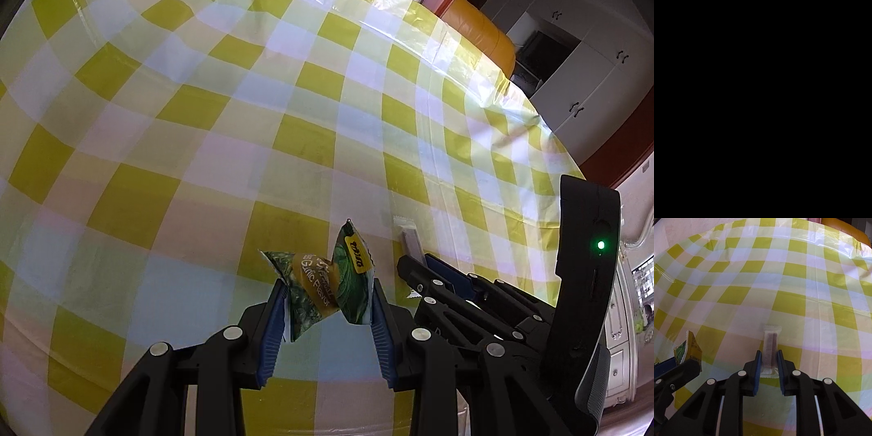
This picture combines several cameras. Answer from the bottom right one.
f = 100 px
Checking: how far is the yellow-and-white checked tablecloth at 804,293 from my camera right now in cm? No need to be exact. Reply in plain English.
19 cm.
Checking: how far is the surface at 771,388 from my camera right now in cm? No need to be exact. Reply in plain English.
11 cm.
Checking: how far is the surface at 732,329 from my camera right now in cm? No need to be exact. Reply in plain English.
16 cm.
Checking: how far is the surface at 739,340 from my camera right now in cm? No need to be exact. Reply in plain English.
14 cm.
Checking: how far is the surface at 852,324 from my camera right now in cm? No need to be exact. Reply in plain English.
14 cm.
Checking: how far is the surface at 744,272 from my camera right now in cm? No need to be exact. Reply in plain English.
24 cm.
